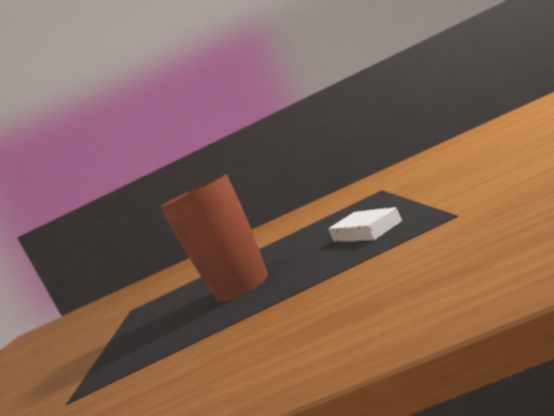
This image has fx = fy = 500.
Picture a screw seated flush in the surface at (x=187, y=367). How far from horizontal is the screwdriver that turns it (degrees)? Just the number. 90
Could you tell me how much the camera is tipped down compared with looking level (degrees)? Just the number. 8
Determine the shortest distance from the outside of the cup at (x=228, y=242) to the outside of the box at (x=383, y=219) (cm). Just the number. 8.1
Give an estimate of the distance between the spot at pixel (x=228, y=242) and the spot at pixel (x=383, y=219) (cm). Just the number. 16.1
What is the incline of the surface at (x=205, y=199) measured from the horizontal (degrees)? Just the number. 89
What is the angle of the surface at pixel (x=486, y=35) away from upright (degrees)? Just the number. 0
